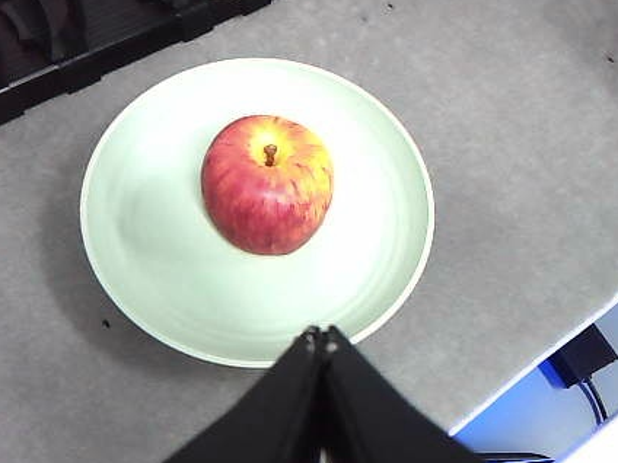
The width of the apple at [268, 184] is 6.9 centimeters.
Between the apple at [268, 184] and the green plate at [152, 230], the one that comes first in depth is the apple.
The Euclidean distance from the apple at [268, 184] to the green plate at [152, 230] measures 9.1 centimeters.
